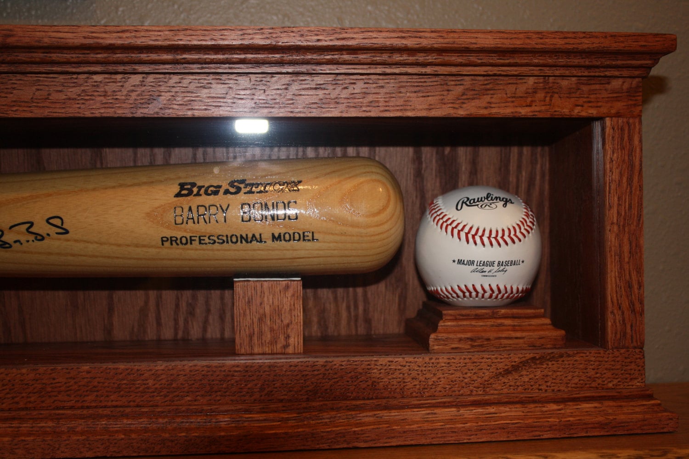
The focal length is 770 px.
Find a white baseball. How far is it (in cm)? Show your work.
Position in the image: (477, 247)
Opposite edges: (417, 244), (539, 249)
Span in pixels = √((539 − 417)² + (249 − 244)²) = 122 px
Actual span ≈ 7.4 cm
Distance = focal length × actual span / span in pixels = 770 × 7.4 / 122 = 46.7 cm
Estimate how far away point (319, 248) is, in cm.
44.5
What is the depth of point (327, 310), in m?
0.530
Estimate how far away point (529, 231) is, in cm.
46.7
